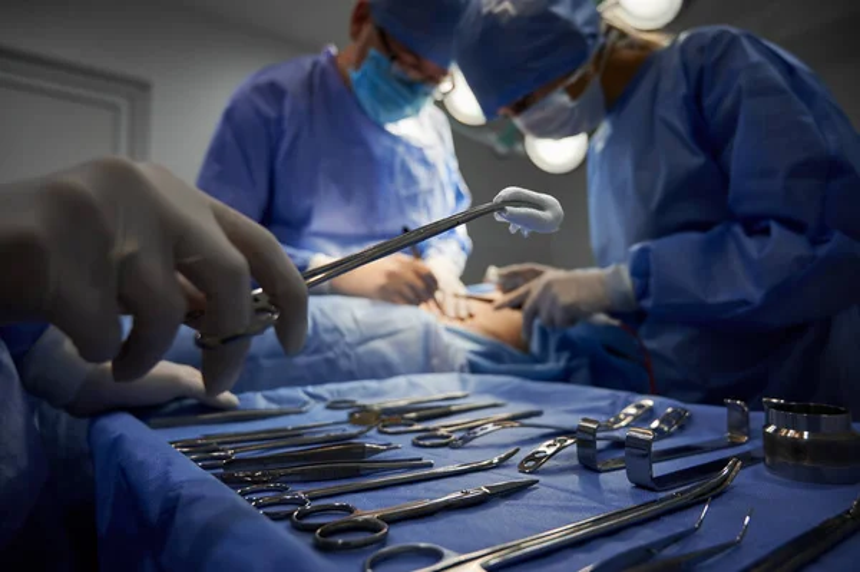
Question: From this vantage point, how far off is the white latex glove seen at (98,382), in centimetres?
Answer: 65.5 centimeters

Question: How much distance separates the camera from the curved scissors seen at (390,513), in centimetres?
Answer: 41.7 centimeters

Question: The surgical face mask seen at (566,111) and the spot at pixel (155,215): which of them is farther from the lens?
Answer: the surgical face mask seen at (566,111)

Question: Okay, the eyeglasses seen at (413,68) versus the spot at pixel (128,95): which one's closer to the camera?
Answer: the eyeglasses seen at (413,68)

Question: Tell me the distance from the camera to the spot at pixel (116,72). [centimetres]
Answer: 143.0 centimeters

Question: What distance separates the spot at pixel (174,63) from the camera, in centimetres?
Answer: 152.7 centimeters

